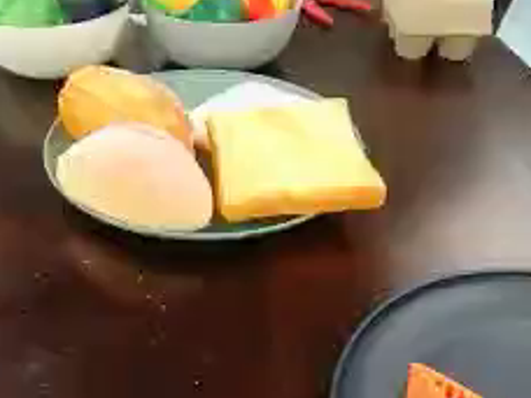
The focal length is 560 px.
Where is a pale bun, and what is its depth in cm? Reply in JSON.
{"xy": [126, 171], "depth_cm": 36.4}
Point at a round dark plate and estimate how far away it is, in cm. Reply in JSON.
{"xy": [515, 333], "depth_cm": 31.5}
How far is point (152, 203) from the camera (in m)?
0.363
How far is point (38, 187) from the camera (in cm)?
43.7
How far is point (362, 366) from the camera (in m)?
0.289
